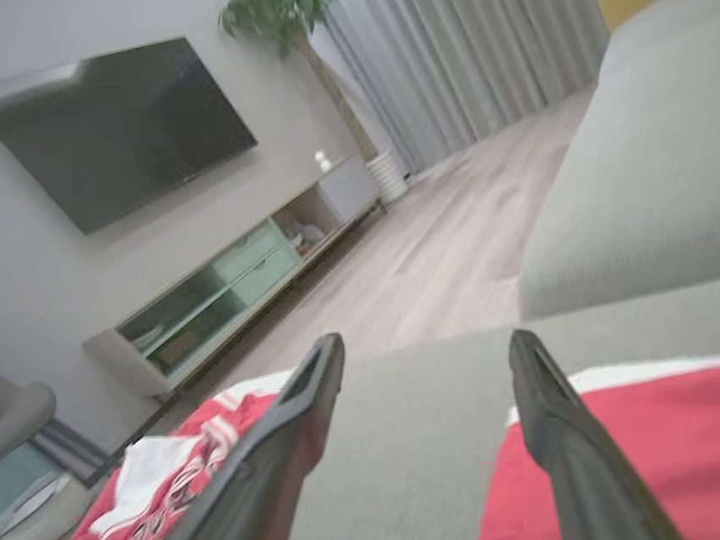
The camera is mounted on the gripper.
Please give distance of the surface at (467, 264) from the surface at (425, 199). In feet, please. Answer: ~4.7 feet
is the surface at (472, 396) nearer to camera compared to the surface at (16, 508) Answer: Yes
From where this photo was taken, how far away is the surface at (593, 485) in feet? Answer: ~0.2 feet
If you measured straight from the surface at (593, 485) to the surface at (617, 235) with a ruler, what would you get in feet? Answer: ~1.5 feet
